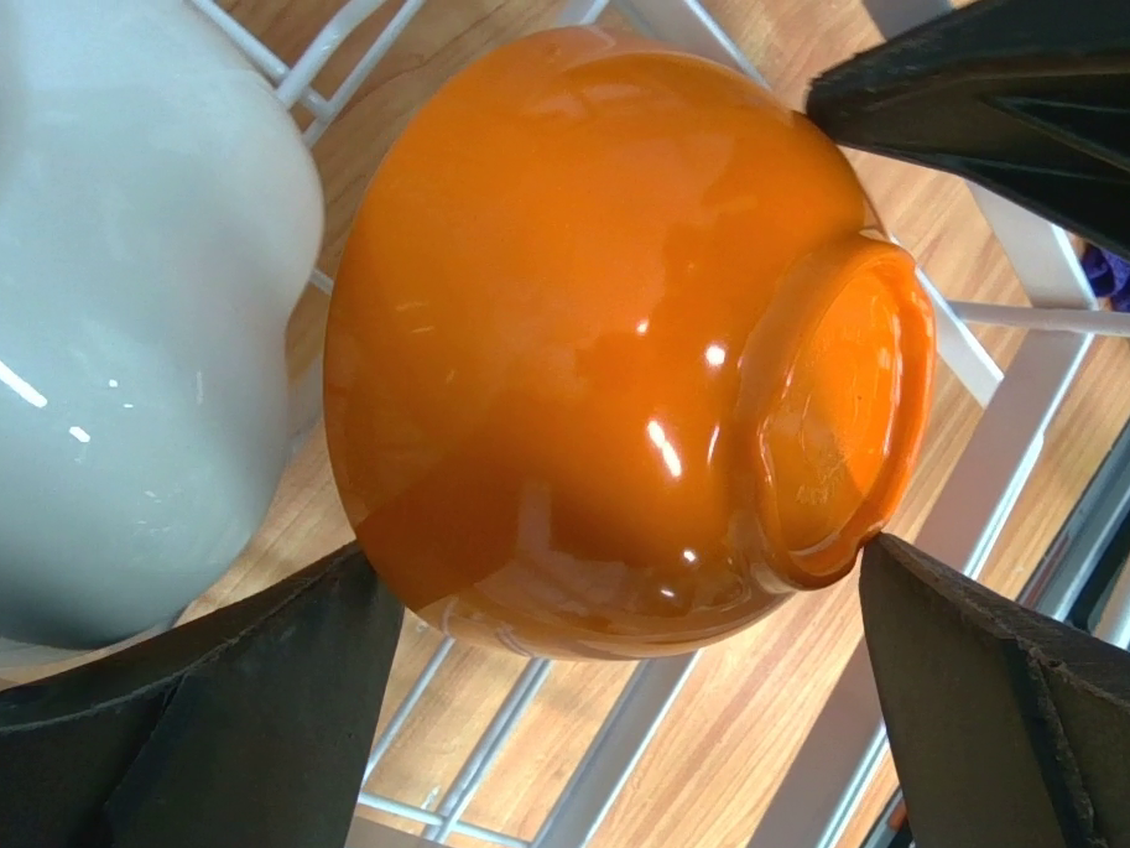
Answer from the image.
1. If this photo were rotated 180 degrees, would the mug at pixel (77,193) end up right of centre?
yes
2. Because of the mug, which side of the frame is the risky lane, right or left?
left
